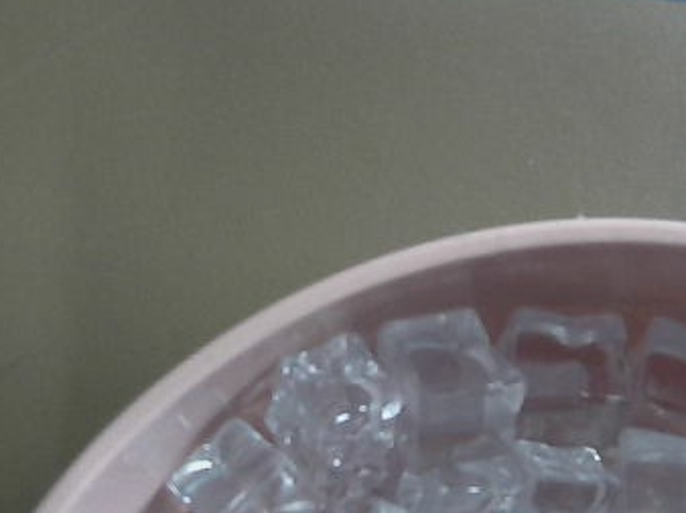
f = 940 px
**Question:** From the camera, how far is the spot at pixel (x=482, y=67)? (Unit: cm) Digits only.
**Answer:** 22.9

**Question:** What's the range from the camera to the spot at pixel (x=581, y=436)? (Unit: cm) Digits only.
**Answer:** 18.2

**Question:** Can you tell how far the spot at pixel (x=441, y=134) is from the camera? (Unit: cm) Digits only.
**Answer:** 23.0

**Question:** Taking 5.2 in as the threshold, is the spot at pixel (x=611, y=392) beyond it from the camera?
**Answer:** Yes.

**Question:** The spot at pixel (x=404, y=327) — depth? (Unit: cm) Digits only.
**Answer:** 18.0

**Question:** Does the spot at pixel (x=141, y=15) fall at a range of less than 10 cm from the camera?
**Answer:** No.

